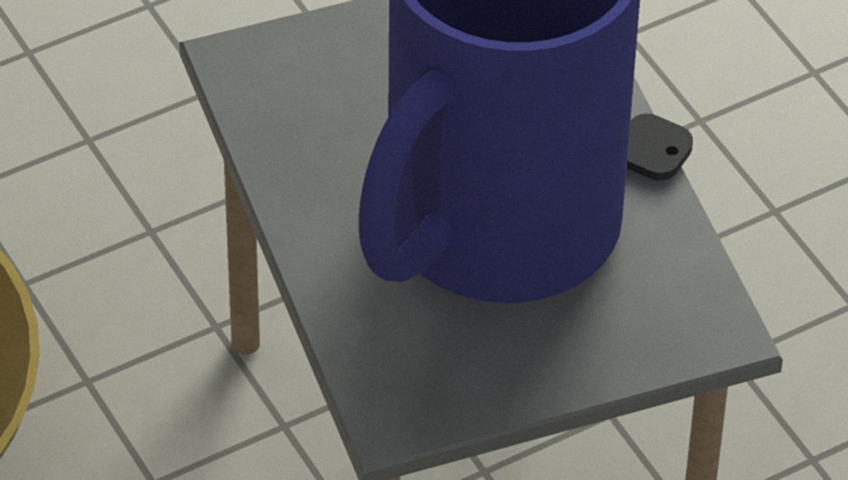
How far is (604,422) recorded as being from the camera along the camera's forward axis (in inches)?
49.35

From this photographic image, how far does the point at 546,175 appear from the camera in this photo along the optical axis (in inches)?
42.10

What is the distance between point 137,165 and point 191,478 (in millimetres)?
139

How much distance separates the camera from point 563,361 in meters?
1.097

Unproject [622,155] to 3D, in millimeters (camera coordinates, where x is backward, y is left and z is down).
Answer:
(-1094, -58, -25)

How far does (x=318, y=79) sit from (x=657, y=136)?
0.107 m

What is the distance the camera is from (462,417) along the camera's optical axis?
3.553 feet

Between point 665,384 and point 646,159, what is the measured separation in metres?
0.084

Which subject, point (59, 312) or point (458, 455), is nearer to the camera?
point (458, 455)

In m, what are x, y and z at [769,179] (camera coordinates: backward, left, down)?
(-1.324, -0.122, -0.021)

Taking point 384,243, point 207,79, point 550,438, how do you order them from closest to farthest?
point 384,243 → point 207,79 → point 550,438

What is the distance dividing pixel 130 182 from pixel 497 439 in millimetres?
280

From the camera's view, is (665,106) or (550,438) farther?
(665,106)

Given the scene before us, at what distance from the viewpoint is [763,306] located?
1287mm

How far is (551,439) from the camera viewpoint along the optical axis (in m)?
1.249

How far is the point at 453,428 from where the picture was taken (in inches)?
42.53

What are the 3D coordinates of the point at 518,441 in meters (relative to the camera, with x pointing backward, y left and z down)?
(-1.085, -0.027, 0.058)

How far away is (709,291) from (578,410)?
0.060 meters

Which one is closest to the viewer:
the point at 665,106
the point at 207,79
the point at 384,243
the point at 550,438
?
the point at 384,243

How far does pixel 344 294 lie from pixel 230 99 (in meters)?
0.086

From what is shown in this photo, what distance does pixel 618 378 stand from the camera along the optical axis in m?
1.093

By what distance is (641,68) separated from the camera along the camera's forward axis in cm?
135.8
